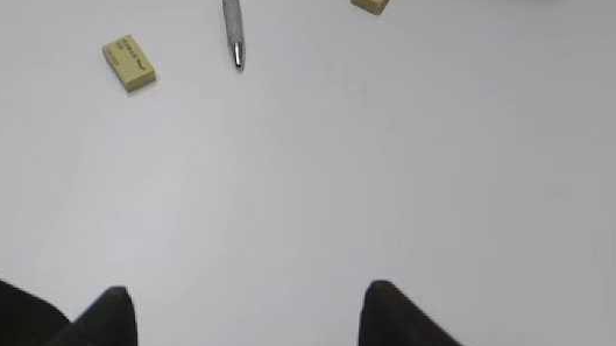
**Question:** From the camera's view, is the eraser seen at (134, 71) to the left of my hand? Return JSON.
**Answer:** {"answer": true}

**Question:** Advancing 50 centimeters: do the gripper fingertips stop short of the eraser? Return JSON.
**Answer:** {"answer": false}

